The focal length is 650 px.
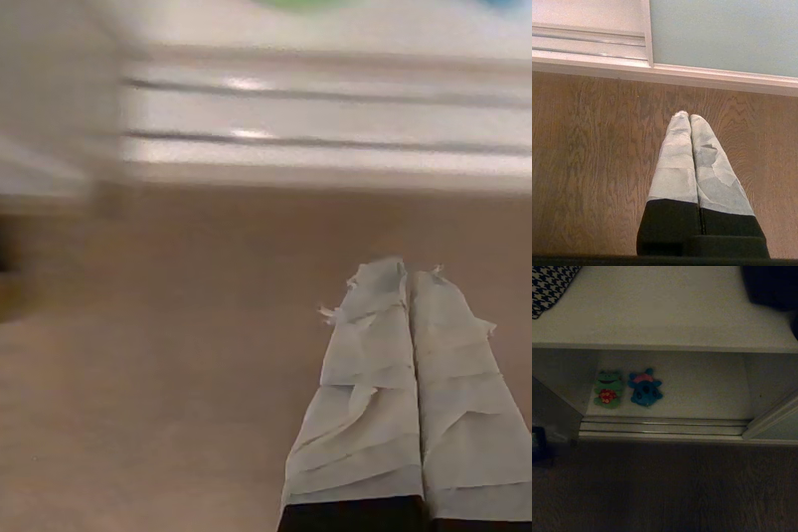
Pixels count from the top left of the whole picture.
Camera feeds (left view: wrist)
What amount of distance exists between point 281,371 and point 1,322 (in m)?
0.247

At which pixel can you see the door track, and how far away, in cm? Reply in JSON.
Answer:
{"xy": [497, 124], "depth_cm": 53.9}

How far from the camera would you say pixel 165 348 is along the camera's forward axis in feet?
2.034

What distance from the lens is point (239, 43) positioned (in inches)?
21.35

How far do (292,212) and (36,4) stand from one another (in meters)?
0.300

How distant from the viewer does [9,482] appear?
2.059 ft

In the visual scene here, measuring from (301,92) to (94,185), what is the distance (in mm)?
190

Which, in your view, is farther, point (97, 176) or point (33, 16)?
point (97, 176)

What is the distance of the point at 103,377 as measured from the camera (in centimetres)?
62.3

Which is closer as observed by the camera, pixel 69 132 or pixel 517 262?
pixel 69 132

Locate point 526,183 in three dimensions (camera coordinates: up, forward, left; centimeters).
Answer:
(7.3, 55.3, -23.0)

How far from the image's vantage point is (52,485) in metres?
0.625

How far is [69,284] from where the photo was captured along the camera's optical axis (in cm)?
62.5

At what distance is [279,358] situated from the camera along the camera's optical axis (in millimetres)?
614

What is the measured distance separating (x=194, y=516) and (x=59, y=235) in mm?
295

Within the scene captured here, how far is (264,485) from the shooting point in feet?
2.014

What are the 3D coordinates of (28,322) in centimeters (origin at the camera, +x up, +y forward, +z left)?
(-5.4, 62.6, 21.8)
